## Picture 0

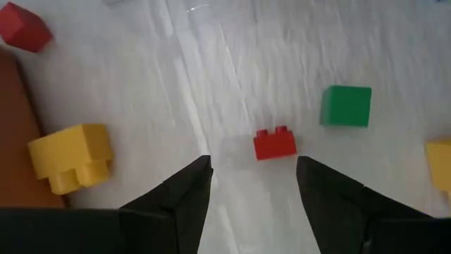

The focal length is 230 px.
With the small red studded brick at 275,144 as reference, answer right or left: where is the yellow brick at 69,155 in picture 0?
Left

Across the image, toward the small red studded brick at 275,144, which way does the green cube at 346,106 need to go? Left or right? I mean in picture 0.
Left

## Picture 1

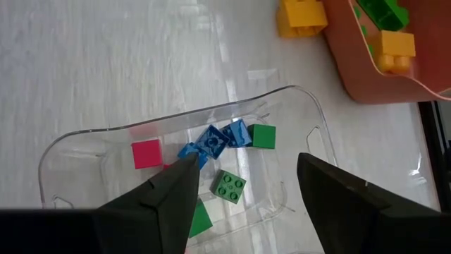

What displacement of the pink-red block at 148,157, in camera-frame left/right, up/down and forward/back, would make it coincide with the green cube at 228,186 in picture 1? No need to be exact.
Right by 0.09 metres, then down by 0.04 metres, then forward by 0.03 metres

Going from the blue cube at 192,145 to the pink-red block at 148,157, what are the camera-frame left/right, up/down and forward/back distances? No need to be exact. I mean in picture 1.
Left by 0.05 metres, then down by 0.01 metres, then back by 0.03 metres

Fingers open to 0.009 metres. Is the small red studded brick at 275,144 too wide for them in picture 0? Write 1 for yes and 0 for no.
1

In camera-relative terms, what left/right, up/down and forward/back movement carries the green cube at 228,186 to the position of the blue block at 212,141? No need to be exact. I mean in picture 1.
Left by 0.02 metres, then up by 0.06 metres, then forward by 0.00 metres

